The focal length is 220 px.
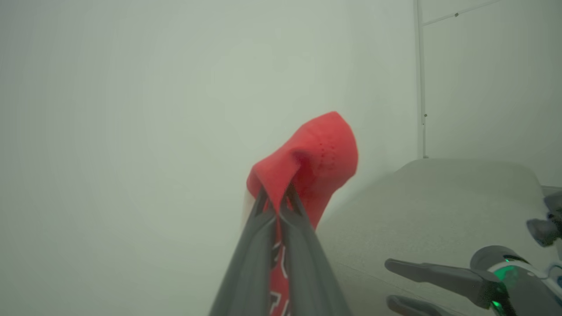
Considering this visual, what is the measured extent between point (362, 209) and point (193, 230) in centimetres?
54.6

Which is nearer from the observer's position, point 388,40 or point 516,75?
point 516,75

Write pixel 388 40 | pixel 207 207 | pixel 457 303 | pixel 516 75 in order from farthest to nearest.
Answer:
pixel 388 40, pixel 516 75, pixel 207 207, pixel 457 303

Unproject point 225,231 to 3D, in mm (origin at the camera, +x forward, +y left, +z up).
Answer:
(602, 157, -184)

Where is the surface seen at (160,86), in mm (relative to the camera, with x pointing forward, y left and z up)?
(457, 263, 175)

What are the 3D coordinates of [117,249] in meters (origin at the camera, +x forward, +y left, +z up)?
(0.432, 0.342, -0.173)

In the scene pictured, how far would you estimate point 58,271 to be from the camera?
14.49 inches

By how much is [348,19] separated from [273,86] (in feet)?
1.665

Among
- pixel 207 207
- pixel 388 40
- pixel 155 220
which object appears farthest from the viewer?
pixel 388 40

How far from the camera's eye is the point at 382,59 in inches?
42.03

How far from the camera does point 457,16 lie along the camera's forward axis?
89.8 centimetres

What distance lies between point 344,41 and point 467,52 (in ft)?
1.883

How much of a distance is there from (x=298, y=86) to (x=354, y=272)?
58.1cm

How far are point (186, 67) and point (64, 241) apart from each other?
0.426 meters

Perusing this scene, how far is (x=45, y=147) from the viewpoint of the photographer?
345 millimetres

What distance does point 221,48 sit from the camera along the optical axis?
0.536m

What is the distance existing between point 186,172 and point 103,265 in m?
0.250

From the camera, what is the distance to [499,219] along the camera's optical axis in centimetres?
54.9

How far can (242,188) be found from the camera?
0.624 meters

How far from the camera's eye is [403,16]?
1116 mm

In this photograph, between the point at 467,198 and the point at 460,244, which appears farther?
the point at 467,198

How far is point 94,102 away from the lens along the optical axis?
15.15 inches
